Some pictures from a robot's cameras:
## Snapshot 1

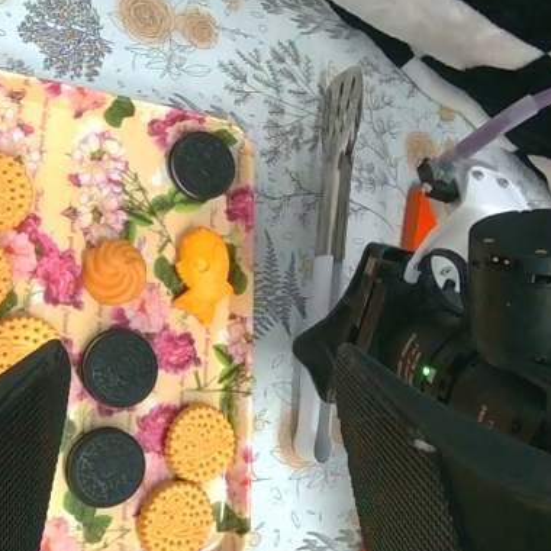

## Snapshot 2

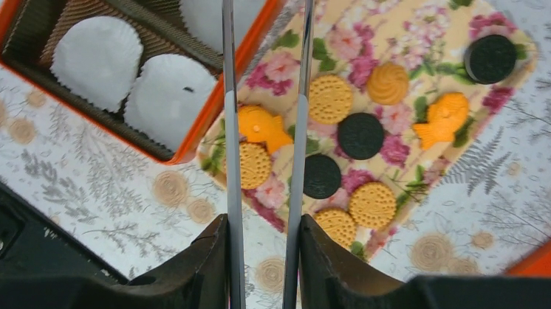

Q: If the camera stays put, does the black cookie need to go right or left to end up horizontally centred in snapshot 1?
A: right
